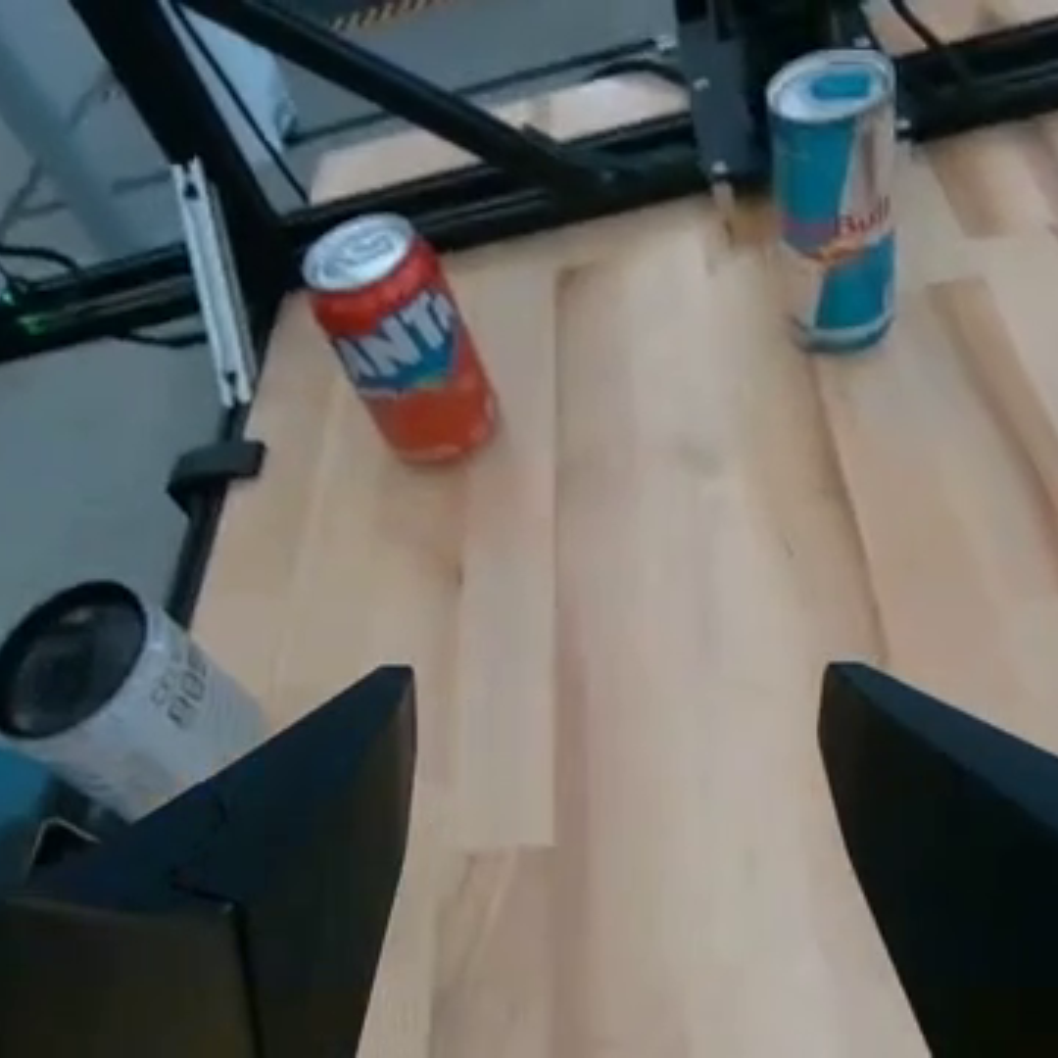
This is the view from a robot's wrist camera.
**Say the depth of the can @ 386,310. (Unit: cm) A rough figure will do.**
43 cm.

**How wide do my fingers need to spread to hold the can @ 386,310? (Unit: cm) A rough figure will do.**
6 cm.

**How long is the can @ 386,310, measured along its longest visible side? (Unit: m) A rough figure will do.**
0.13 m.

